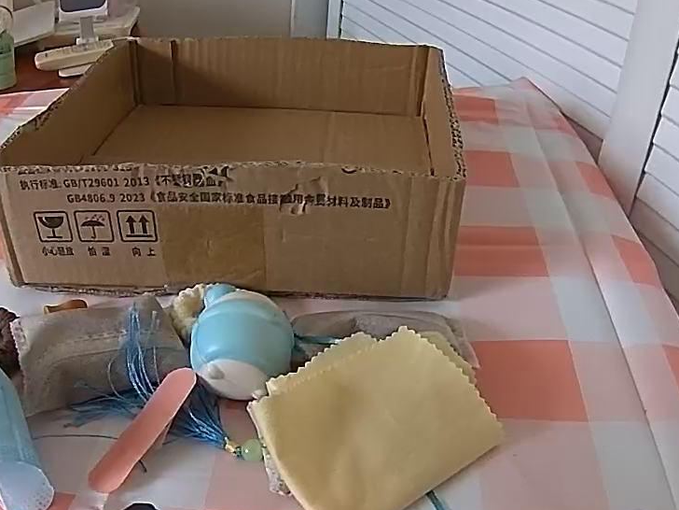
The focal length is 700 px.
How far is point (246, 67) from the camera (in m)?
0.504
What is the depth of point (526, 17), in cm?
63.6
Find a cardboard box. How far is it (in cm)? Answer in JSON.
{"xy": [294, 166], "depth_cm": 30.9}
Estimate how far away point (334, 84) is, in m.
0.517
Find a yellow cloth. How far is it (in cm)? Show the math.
Pixel: (371, 423)
Edge pixels: (327, 350), (422, 494)
Span in pixels = √((422 − 327)² + (494 − 350)²) = 173 px
True span ≈ 7.0 cm
Depth = focal length × true span / span in pixels = 700 × 7.0 / 173 = 28.3 cm
